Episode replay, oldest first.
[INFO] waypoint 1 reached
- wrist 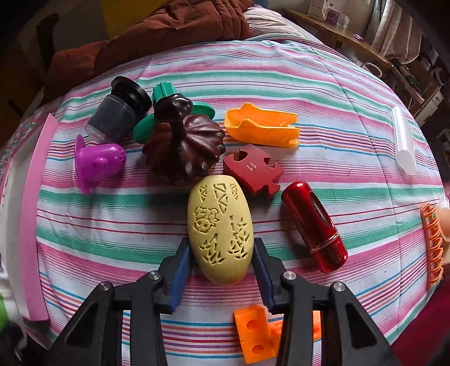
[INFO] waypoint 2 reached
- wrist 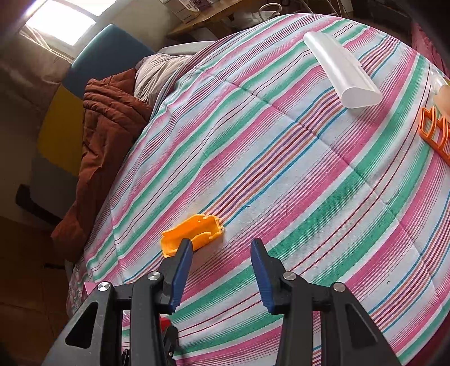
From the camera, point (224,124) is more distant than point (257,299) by seven centimetres.
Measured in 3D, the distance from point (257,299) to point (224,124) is nineteen centimetres.
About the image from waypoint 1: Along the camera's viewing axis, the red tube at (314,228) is ten centimetres out.
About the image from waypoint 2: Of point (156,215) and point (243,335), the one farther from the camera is point (156,215).
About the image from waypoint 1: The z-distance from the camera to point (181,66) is twenty centimetres.
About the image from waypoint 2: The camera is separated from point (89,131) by thirty-two centimetres.
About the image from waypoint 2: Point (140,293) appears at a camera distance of six centimetres.
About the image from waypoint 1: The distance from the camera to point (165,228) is twelve centimetres.
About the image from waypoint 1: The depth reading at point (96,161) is eleven centimetres.
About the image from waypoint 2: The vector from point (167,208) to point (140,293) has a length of sixteen centimetres.
